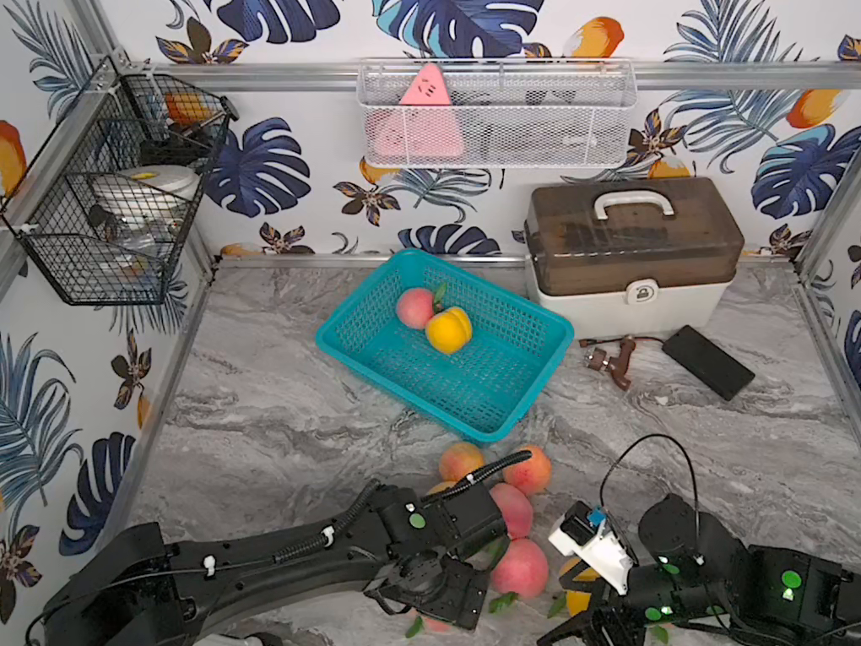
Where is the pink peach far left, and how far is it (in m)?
(414, 306), 1.086 m
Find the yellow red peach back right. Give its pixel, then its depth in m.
(450, 329), 1.053 m
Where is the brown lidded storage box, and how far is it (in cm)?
(650, 260), 99.4 cm
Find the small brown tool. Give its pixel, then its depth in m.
(598, 360), 1.056 m
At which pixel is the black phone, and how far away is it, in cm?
(726, 377), 106.3 cm
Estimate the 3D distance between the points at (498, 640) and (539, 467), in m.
0.232
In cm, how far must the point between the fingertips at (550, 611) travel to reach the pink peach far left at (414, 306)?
55.6
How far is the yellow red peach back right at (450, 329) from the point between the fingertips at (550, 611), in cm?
48.8
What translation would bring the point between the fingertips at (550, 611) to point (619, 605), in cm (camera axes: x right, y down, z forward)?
5.8, -4.2, -8.1
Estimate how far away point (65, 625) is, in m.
0.446
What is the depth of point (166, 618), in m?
0.426
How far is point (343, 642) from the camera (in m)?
0.813
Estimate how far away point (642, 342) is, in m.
1.108
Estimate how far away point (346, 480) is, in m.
0.955
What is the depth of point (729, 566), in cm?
56.4
